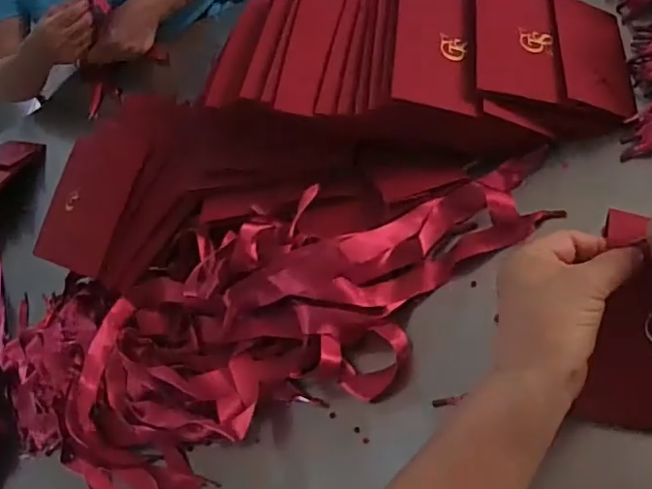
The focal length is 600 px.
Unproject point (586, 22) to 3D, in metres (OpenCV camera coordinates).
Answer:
(0.223, -0.209, 0.477)

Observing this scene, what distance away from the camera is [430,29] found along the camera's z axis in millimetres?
470

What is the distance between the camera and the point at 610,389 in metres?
0.354

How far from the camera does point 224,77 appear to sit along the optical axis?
0.506 m

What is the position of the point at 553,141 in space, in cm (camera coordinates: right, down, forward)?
(17.9, -8.7, 45.3)

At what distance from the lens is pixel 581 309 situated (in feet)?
1.022

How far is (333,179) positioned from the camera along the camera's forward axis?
1.637 feet

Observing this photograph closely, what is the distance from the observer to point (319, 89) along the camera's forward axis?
46.5 cm

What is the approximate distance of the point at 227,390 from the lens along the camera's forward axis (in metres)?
0.455

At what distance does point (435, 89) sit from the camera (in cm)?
44.3

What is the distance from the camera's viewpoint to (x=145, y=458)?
49.3 centimetres
